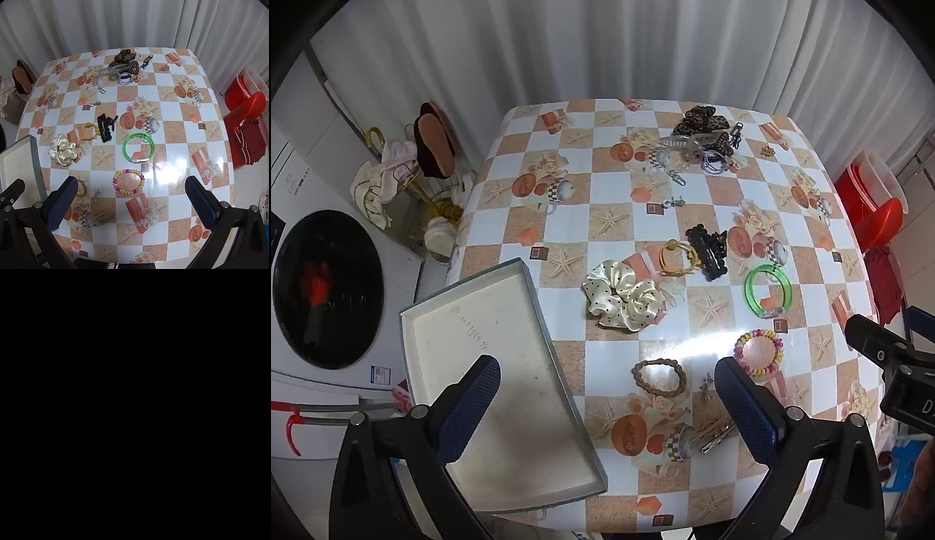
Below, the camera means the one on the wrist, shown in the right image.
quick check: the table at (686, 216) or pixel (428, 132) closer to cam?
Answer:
That's the table at (686, 216).
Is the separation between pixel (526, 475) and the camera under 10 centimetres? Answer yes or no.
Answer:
no
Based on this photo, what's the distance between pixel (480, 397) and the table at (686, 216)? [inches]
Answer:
It comes to 13.8 inches.
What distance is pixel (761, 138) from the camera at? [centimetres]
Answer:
Somewhere near 42.8 centimetres.
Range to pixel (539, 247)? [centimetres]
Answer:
About 34.7 centimetres from the camera.
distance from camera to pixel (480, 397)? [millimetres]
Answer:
Approximately 89 millimetres.
